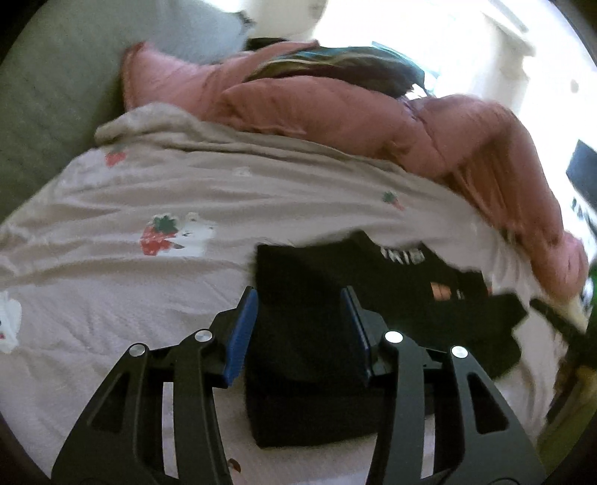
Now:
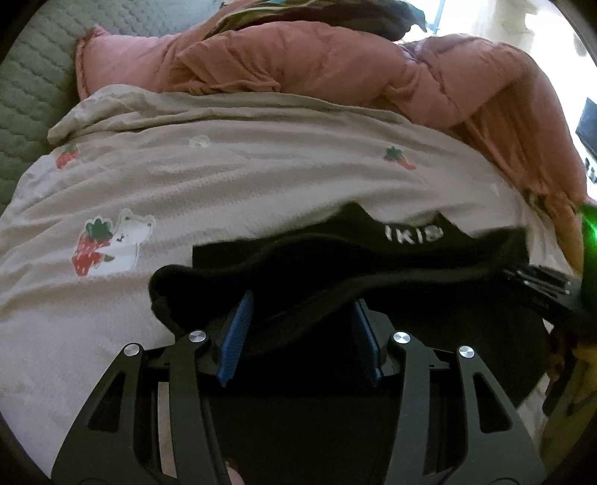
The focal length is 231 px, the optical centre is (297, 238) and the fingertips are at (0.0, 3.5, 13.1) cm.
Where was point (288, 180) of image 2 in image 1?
[316, 210]
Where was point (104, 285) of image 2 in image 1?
[176, 265]
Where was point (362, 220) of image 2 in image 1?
[365, 243]
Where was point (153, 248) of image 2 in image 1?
[218, 244]
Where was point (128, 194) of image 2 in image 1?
[189, 202]
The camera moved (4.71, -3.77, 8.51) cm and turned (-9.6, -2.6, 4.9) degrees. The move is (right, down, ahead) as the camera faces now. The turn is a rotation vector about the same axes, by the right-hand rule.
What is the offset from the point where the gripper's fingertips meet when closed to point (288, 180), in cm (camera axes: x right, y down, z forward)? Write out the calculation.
Same point in image 1: (316, 210)
Lens distortion: small
With the camera's turn undone = (316, 210) rotated by (9.6, 2.6, -4.9) degrees = (323, 167)
Disparity in x = 323 - 288 = 35 px
Pixels from centre = 323 - 297 = 26 px
Depth = (focal length · move right - pixels from centre · move ahead) / disparity = (231 · 4.71 - 26 · 8.51) / 35 = (1088.01 - 221.26) / 35 = 866.75 / 35 = 24.8 cm
Right of the camera ≈ -1.0 cm
Down from the camera ≈ -6.4 cm
Offset = (right, down, depth) - fingertips = (-1.0, -6.4, 24.8) - (0.0, 3.5, 13.1) = (-1.0, -9.9, 11.7) cm
Between the fingers? no
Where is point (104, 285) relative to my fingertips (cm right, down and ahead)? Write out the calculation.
Same point in image 1: (176, 265)
Lens distortion: too large to triangulate
Estimated depth ≈ 14.0 cm
Right of the camera ≈ -16.4 cm
Down from the camera ≈ 4.0 cm
Offset = (right, down, depth) - fingertips = (-16.4, 4.0, 14.0) - (0.0, 3.5, 13.1) = (-16.4, 0.5, 0.9) cm
Between the fingers? no
